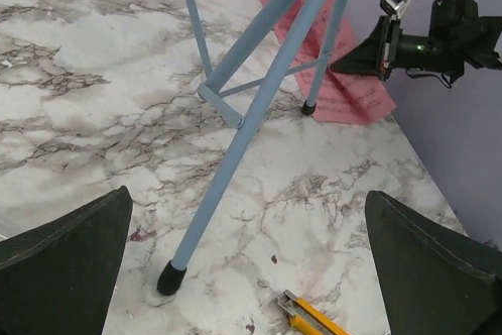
Prompt: Are the gripper fingertips closer than 120 mm to the tripod leg seen at [171, 277]? (Y/N)
Response: N

